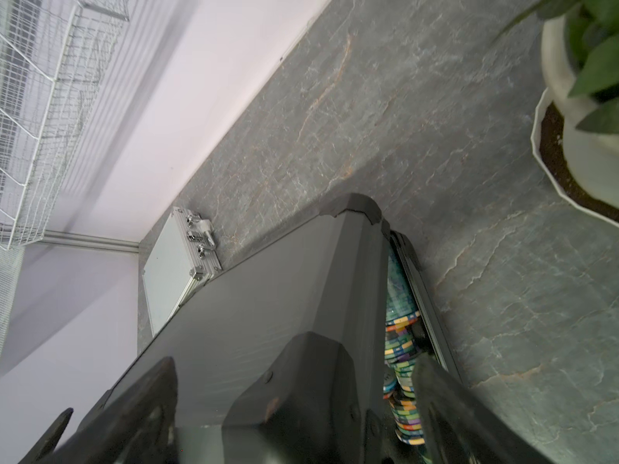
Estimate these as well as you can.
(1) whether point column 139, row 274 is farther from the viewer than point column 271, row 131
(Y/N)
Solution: Y
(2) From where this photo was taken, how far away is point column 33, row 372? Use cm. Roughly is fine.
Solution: 61
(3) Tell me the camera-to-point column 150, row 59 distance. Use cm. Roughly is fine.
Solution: 46
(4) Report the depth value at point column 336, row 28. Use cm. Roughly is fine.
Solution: 43
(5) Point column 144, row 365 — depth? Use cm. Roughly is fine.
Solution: 33
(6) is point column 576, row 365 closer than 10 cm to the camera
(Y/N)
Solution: N
